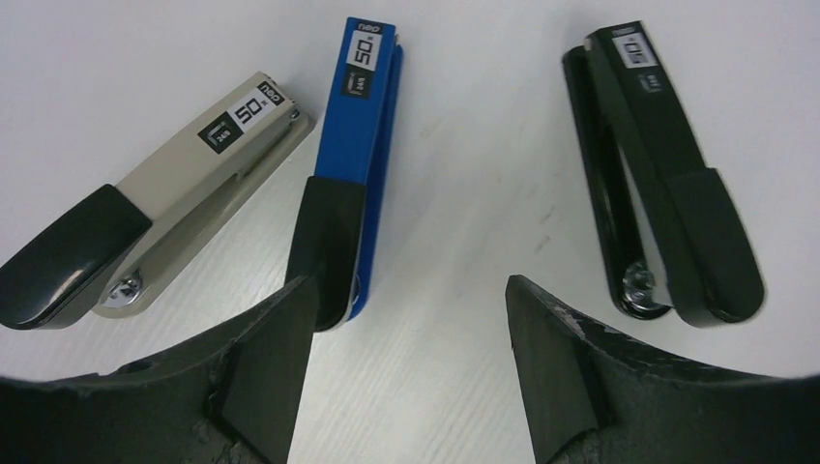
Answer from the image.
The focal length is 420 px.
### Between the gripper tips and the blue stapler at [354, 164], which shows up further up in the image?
The blue stapler at [354, 164] is further up in the image.

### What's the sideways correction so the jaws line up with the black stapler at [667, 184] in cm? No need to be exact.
11 centimeters to the right to line up with the black stapler at [667, 184].

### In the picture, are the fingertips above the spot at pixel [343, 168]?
No.

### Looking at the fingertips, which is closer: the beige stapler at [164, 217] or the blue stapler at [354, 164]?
Should be the blue stapler.

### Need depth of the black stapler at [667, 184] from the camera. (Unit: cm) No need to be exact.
18 centimeters, roughly.

